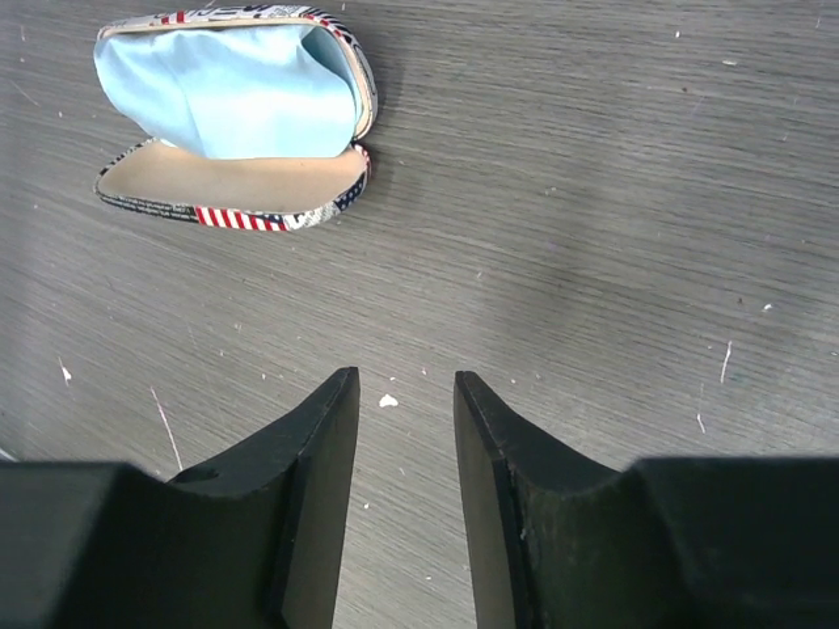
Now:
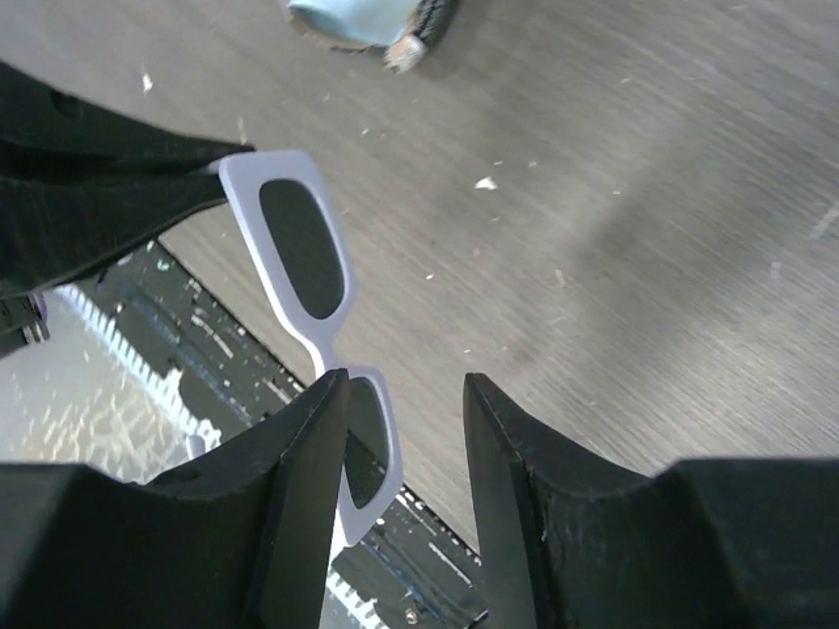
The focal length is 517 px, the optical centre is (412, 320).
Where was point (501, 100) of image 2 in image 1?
[375, 319]
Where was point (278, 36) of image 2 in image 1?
[167, 307]
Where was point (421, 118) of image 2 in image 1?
[310, 352]
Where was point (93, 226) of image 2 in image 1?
moved
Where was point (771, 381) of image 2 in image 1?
hidden
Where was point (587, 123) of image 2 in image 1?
[460, 322]
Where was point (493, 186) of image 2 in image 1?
[396, 402]
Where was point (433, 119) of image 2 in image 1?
[320, 351]
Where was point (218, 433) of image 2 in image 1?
out of view
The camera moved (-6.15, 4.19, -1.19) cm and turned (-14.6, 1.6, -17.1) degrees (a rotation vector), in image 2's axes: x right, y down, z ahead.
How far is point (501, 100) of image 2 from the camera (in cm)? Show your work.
Match in image 1: (375, 319)
Lens distortion: small
Without the rotation = (375, 319) rotated by (14.6, -1.6, 17.1) degrees = (381, 172)
Shift in x = 381 - 501 = -120 px
Pixels from centre = 381 - 412 = -31 px
Depth = (focal length * move right - pixels from centre * move ahead) / shift = (517 * (-6.15) - (-31) * (-1.19)) / (-120) = (-3179.55 - 36.89) / (-120) = -3216.44 / (-120) = 26.8 cm
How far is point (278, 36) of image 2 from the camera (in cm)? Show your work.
Match in image 1: (167, 307)
Lens distortion: small
Without the rotation = (167, 307) rotated by (14.6, -1.6, 17.1) degrees = (170, 91)
Shift in x = 170 - 278 = -108 px
Pixels from centre = 170 - 412 = -242 px
Depth = (focal length * move right - pixels from centre * move ahead) / shift = (517 * (-6.15) - (-242) * (-1.19)) / (-108) = (-3179.55 - 287.98) / (-108) = -3467.53 / (-108) = 32.1 cm
